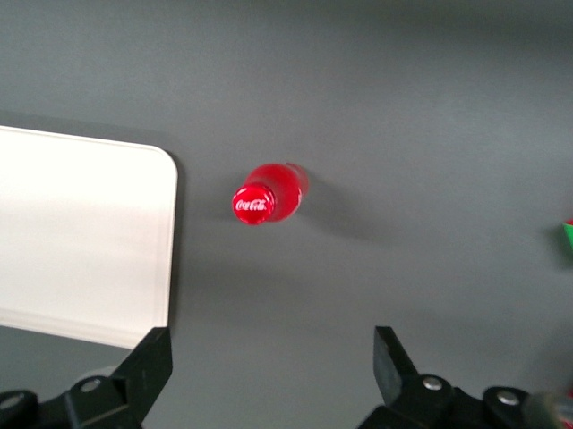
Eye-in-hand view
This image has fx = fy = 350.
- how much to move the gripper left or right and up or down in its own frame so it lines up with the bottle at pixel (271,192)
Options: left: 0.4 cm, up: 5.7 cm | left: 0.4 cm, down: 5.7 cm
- left: 0.4 cm, up: 5.7 cm
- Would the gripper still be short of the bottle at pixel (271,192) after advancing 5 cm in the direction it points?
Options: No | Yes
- Yes
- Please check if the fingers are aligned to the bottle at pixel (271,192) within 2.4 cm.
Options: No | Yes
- No
